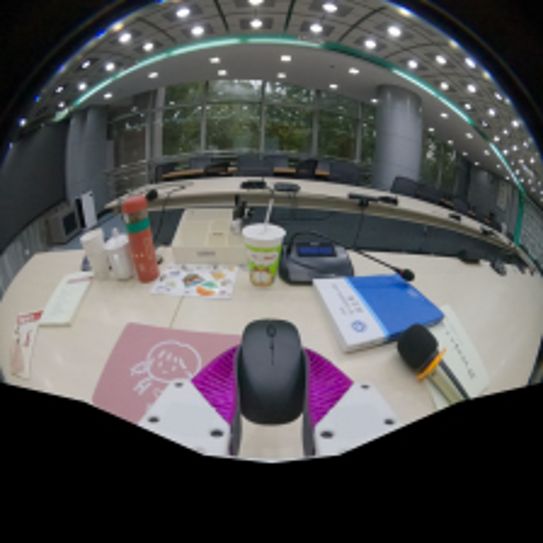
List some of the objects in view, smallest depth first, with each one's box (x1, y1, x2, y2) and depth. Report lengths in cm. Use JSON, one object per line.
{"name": "black microphone", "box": [398, 325, 470, 402], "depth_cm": 27.3}
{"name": "pink mouse pad", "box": [92, 325, 240, 424], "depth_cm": 29.9}
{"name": "red bottle", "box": [121, 196, 160, 284], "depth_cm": 39.9}
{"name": "blue and white book", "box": [313, 274, 444, 351], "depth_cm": 40.7}
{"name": "green and white cup", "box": [242, 223, 286, 286], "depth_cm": 42.4}
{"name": "black microphone", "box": [286, 230, 415, 281], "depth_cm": 48.2}
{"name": "colorful sticker sheet", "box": [150, 264, 238, 298], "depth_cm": 51.5}
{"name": "beige storage box", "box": [172, 208, 247, 264], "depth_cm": 59.3}

